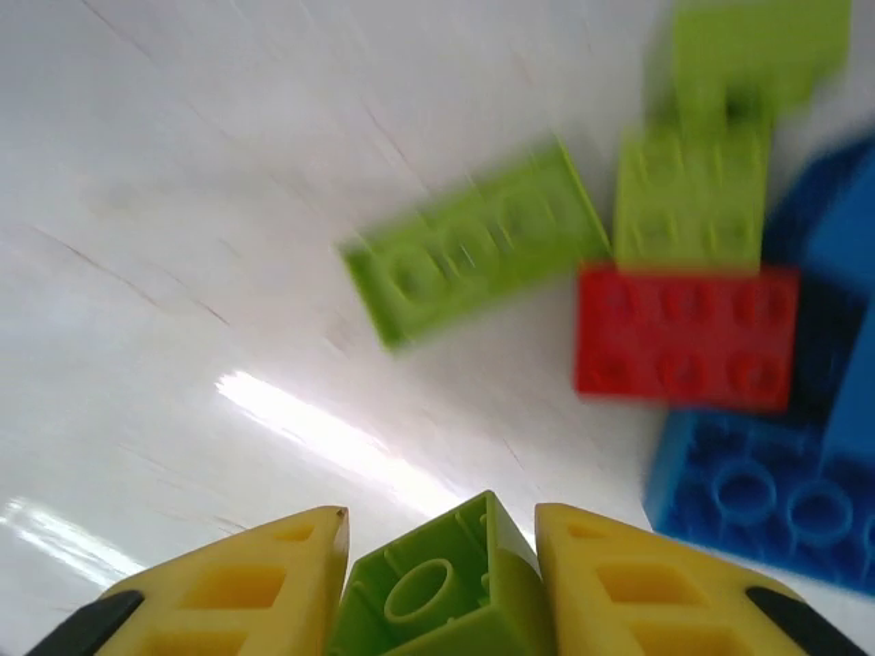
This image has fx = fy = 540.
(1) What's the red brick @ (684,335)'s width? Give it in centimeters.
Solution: 3.0 cm
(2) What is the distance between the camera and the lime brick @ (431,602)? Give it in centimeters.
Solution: 8.5 cm
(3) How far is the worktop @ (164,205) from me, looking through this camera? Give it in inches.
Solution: 6.5 in
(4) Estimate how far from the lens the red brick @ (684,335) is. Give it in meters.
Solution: 0.122 m
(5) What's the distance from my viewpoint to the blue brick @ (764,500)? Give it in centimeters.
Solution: 12.0 cm
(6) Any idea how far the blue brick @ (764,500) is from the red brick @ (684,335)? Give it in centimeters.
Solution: 4.1 cm
